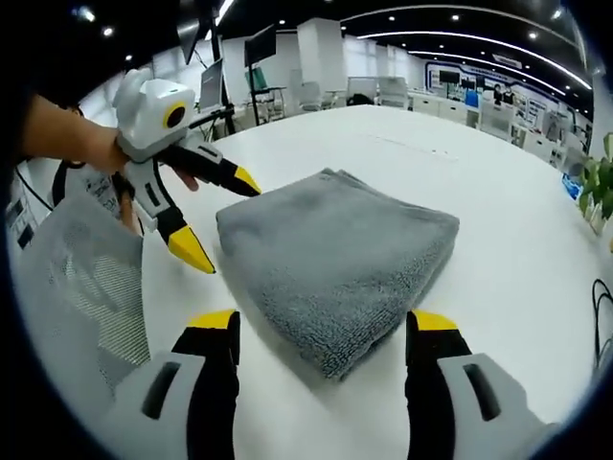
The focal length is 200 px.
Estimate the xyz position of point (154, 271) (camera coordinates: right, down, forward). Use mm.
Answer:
(-204, 60, 191)

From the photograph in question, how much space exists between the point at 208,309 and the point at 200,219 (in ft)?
0.514

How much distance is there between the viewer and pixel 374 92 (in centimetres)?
230.2

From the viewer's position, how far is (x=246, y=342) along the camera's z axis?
13.0cm

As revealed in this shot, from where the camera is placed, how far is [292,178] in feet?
1.072

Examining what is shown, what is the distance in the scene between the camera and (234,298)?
0.534ft

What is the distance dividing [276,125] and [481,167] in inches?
28.06

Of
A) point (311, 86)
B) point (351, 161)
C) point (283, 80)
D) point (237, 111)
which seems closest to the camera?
point (351, 161)

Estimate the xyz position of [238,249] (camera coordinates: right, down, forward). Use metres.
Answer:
(-0.066, 0.022, 0.165)

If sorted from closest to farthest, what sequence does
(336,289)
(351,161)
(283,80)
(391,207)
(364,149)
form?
(336,289) → (391,207) → (351,161) → (364,149) → (283,80)

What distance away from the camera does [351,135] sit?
1.644 ft

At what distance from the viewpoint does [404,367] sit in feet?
0.341

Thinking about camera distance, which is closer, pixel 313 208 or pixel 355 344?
pixel 355 344

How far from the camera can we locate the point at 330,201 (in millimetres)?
200

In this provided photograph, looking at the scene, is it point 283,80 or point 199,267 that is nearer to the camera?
point 199,267

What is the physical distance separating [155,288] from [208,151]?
17.3 cm

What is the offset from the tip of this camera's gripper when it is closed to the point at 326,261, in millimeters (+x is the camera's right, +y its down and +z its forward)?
(-5, -30, 13)

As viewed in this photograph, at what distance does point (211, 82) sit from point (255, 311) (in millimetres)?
1009

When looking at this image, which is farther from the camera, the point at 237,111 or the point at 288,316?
the point at 237,111

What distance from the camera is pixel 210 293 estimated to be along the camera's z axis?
0.167m

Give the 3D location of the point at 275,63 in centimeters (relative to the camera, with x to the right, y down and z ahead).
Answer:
(-98.1, -383.6, 366.7)

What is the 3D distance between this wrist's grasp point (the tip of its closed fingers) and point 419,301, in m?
0.074

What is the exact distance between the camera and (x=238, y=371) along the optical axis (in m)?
0.111

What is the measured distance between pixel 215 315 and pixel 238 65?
5.148 meters

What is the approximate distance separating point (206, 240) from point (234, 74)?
4.953 metres

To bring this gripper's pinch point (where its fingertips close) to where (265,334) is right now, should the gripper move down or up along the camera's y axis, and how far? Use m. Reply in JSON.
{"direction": "down", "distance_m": 0.029}

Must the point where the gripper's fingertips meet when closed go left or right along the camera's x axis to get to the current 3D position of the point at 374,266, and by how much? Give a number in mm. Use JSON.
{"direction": "right", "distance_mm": 26}
